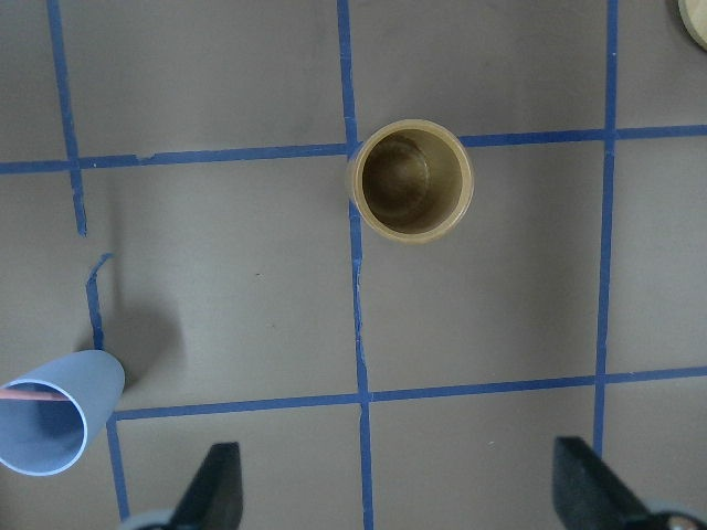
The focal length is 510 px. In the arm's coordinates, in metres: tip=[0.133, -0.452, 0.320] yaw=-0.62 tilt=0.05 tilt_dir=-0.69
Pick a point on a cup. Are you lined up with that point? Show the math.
Cup: at (55, 425)
Spot straight below the gripper: (351, 287)
Offset right in the picture ≈ -0.258 m
Offset up in the picture ≈ -0.105 m
Picture right, in the arm's axes = (cos(yaw), sin(yaw)) = (cos(-0.62), sin(-0.62)) = (0.814, -0.581)
Picture up, in the arm's axes = (-sin(yaw), cos(yaw)) = (0.581, 0.814)
Move = offset right × picture right + offset up × picture up = -0.258 × (0.814, -0.581) + (-0.105) × (0.581, 0.814) = (-0.271, 0.064) m
New position = tip + move = (0.133, -0.452) + (-0.271, 0.064) = (-0.138, -0.388) m
Length of the move = √((-0.271)² + 0.064²) = 0.278 m
Lined up (within 0.02 m)? 0.278 ≥ 0.02, so no
